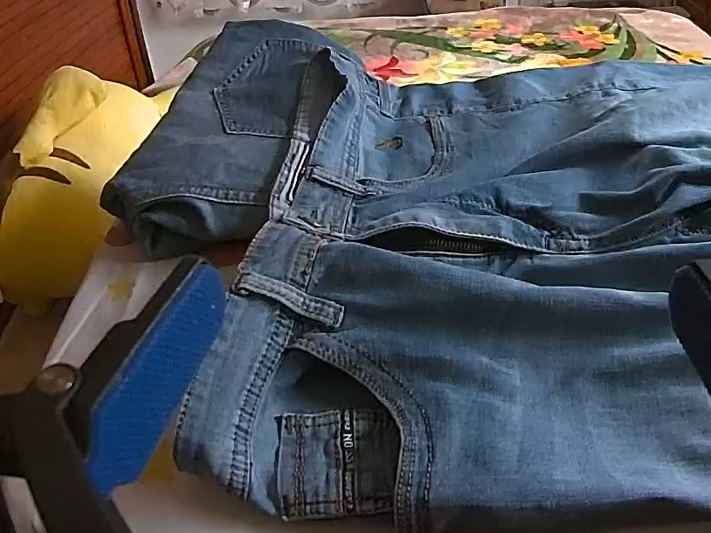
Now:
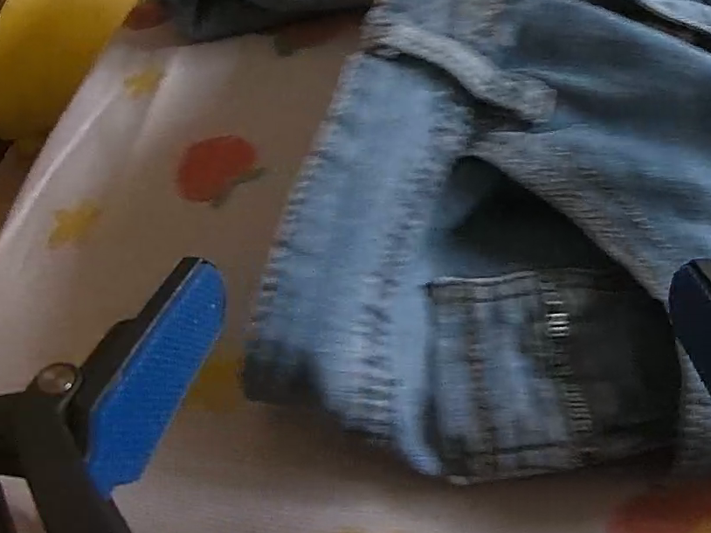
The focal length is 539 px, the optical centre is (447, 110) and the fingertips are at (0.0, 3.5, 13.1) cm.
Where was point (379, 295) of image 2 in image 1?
[242, 420]
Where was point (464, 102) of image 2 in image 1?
[288, 317]
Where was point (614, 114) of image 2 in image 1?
[389, 316]
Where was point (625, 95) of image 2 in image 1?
[394, 305]
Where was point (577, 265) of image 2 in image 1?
[367, 406]
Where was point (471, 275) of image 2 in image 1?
[303, 411]
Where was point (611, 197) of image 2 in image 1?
[381, 368]
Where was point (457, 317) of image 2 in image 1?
[292, 435]
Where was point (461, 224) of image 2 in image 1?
[296, 381]
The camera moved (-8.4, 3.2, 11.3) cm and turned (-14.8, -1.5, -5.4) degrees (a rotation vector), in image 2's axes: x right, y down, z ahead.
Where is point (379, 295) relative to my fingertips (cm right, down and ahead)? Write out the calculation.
Match in image 1: (242, 420)
Lens distortion: too large to triangulate
Estimated depth ≈ 13.0 cm
Right of the camera ≈ -1.7 cm
Down from the camera ≈ 4.7 cm
Offset = (right, down, depth) - fingertips = (-1.7, 4.7, 13.0) - (0.0, 3.5, 13.1) = (-1.7, 1.2, -0.1) cm
Is that point where the fingertips would close? maybe
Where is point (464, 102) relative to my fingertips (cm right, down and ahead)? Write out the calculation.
Match in image 1: (288, 317)
Lens distortion: too large to triangulate
Estimated depth ≈ 15.8 cm
Right of the camera = (x - centre x) * depth / focal length = (464 - 447) * 15.8 / 539 = 0.5 cm
Down from the camera = (y - centre y) * depth / focal length = (102 - 110) * 15.8 / 539 = -0.2 cm
Offset = (right, down, depth) - fingertips = (0.5, -0.2, 15.8) - (0.0, 3.5, 13.1) = (0.5, -3.7, 2.7) cm
Is that point where the fingertips would close? no
